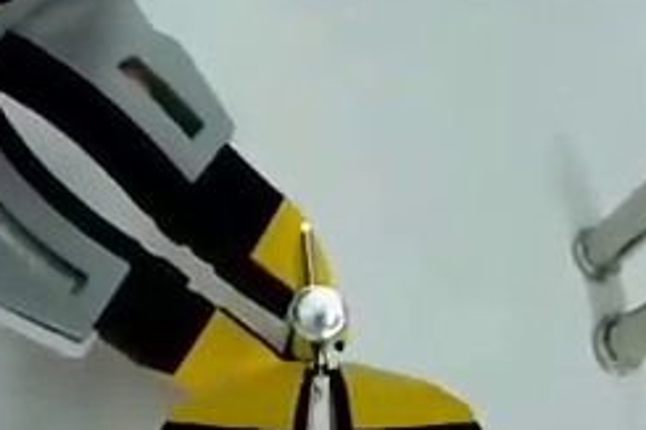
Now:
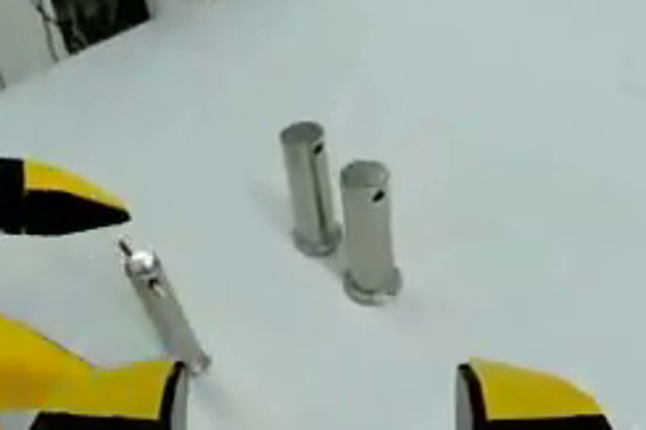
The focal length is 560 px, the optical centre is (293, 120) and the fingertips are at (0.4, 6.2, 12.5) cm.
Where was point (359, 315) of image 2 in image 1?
[594, 372]
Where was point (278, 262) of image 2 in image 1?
[547, 256]
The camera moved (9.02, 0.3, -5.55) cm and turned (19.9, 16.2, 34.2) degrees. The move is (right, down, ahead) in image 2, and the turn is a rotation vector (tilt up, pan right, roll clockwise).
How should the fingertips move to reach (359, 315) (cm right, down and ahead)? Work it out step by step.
Same point in image 1: (594, 372)
Lens distortion: too large to triangulate
Depth ≈ 23.2 cm
Right of the camera ≈ 2.9 cm
Down from the camera ≈ 8.5 cm
Offset = (right, down, depth) - fingertips = (2.9, 8.5, 23.2) - (0.4, 6.2, 12.5) = (2.5, 2.3, 10.7) cm
If I closed now, would that point be between the fingertips? no
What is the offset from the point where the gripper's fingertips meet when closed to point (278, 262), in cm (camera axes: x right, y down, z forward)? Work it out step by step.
Same point in image 1: (547, 256)
Lens distortion: too large to triangulate
Depth ≈ 26.6 cm
Right of the camera ≈ -0.7 cm
Down from the camera ≈ 6.9 cm
Offset = (right, down, depth) - fingertips = (-0.7, 6.9, 26.6) - (0.4, 6.2, 12.5) = (-1.1, 0.7, 14.1) cm
If I closed now, would that point be between the fingertips? no
